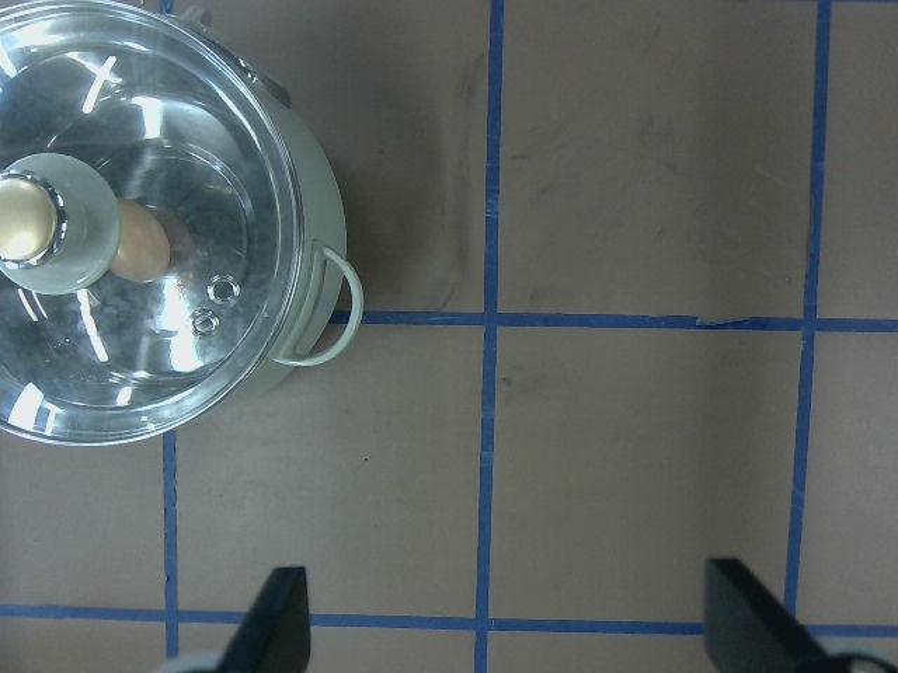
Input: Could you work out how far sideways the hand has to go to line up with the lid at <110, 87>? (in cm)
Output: left: 22.5 centimeters
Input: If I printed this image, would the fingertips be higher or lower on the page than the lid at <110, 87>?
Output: lower
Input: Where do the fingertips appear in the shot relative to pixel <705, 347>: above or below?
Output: below
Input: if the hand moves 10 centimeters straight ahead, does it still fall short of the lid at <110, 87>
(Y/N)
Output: Y
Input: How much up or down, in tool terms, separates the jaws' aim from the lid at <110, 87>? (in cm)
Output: up: 19.0 centimeters
